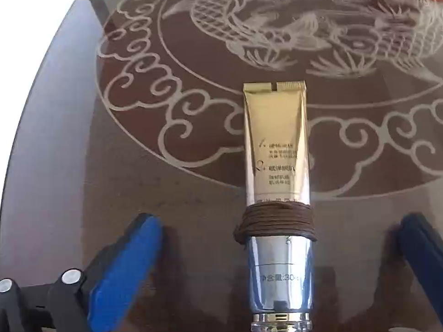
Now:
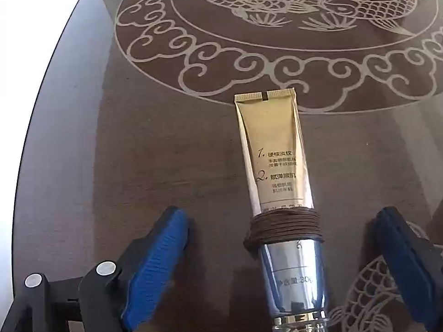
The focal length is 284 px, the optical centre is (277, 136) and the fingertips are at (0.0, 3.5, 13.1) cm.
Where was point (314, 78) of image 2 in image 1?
[322, 148]
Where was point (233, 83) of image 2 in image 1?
[222, 152]
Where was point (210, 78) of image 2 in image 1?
[194, 141]
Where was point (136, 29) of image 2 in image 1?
[117, 63]
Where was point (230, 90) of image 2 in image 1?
[216, 161]
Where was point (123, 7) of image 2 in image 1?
[107, 31]
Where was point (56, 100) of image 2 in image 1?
[33, 138]
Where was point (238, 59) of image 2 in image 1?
[229, 116]
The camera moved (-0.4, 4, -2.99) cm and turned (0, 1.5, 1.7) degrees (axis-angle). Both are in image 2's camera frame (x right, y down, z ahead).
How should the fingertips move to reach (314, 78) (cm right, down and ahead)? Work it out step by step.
In image 1: (322, 148)
Lens distortion: small
Without the rotation = (322, 148) rotated by (0, -1.5, -1.7) degrees = (315, 147)
Shift in y = 147 − 78 = 69 px
Pixels from centre = 147 − 136 = 11 px
Depth = (focal length × move down − pixels from centre × move ahead) / shift = (284 × 4 − 11 × (-2.99)) / 69 = (1136 − (-32.89)) / 69 = 1168.89 / 69 = 16.9 cm
Right of the camera = (x − centre x) × depth / focal length = (314 − 277) × 16.9 / 284 = 2.2 cm
Down from the camera = (y − centre y) × depth / focal length = (78 − 136) × 16.9 / 284 = -3.5 cm
From the fingertips = (right, down, depth) − fingertips = (2.2, -3.5, 16.9) − (0.0, 3.5, 13.1) = (2.2, -7.0, 3.8) cm
Between the fingers? no
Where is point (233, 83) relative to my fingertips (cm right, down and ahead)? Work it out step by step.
In image 1: (222, 152)
Lens distortion: small
Without the rotation = (222, 152) rotated by (0, -1.5, -1.7) degrees = (215, 154)
Shift in y = 154 − 83 = 71 px
Pixels from centre = 154 − 136 = 18 px
Depth = (focal length × move down − pixels from centre × move ahead) / shift = (284 × 4 − 18 × (-2.99)) / 71 = (1136 − (-53.82)) / 71 = 1189.82 / 71 = 16.8 cm
Right of the camera = (x − centre x) × depth / focal length = (233 − 277) × 16.8 / 284 = -2.6 cm
Down from the camera = (y − centre y) × depth / focal length = (83 − 136) × 16.8 / 284 = -3.1 cm
From the fingertips = (right, down, depth) − fingertips = (-2.6, -3.1, 16.8) − (0.0, 3.5, 13.1) = (-2.6, -6.6, 3.7) cm
Between the fingers? no
